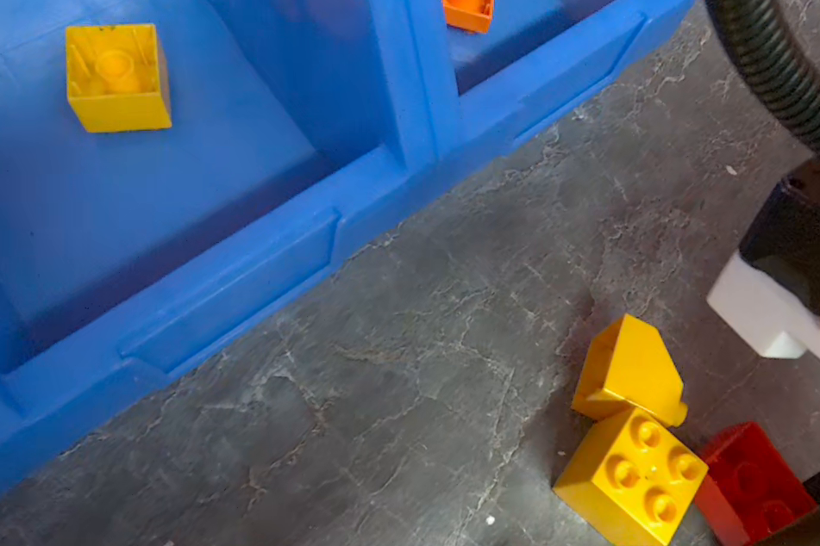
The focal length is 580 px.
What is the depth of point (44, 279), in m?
0.214
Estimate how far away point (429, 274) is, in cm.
24.7
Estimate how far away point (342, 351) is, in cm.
23.0
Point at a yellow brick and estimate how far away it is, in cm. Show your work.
Location: (631, 373)
Edge pixels: (629, 404), (636, 318)
Span in the image = sqrt((636 - 629)^2 + (404 - 318)^2) = 86 px
Actual span ≈ 3.1 cm
Depth = focal length * actual span / span in the image = 580 * 3.1 / 86 = 20.9 cm
